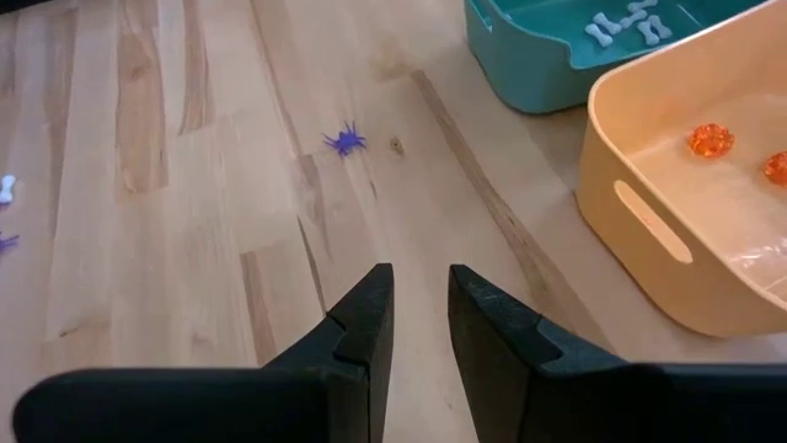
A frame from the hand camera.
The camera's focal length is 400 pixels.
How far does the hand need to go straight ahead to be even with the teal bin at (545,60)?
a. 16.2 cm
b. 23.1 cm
a.
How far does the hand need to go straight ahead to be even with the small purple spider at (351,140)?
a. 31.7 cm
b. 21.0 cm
b.
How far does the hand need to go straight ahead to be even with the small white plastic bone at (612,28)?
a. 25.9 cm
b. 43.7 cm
a.
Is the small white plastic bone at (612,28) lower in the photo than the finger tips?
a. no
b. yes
a.
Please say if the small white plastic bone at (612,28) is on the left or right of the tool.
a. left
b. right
b.
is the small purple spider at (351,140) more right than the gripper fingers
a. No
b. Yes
a.
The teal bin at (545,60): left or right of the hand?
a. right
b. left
a.
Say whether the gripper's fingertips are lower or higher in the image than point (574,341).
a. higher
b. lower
a.
